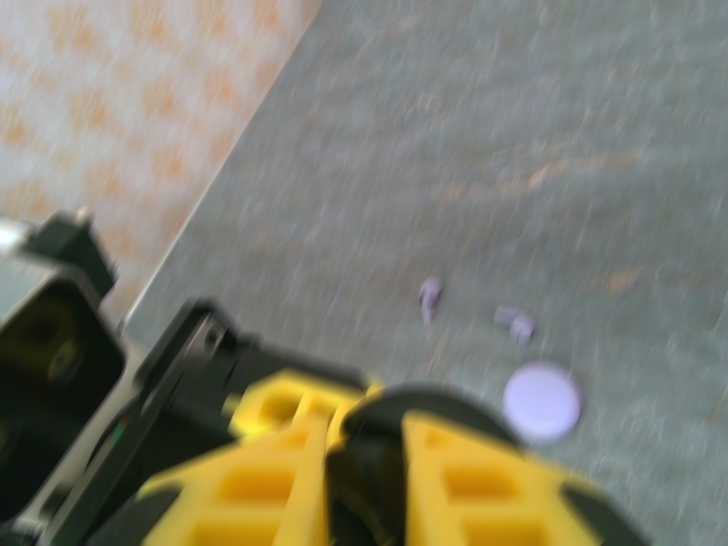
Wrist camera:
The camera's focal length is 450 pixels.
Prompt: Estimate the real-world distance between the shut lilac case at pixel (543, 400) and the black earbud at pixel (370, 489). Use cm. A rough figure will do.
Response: 24 cm

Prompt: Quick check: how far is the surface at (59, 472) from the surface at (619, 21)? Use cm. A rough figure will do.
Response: 50 cm

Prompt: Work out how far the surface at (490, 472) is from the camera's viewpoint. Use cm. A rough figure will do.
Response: 7 cm

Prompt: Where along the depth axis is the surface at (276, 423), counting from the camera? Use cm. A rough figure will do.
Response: 13 cm

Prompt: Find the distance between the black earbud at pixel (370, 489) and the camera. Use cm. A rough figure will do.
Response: 9 cm

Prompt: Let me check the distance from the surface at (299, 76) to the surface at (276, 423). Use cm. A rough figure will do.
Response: 61 cm

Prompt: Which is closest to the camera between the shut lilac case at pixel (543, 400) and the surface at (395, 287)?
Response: the shut lilac case at pixel (543, 400)

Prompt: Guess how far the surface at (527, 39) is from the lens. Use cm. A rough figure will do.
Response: 44 cm

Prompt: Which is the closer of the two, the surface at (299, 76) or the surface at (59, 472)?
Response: the surface at (59, 472)

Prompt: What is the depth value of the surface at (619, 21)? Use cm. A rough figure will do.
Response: 40 cm

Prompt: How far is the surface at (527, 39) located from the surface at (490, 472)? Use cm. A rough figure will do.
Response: 48 cm

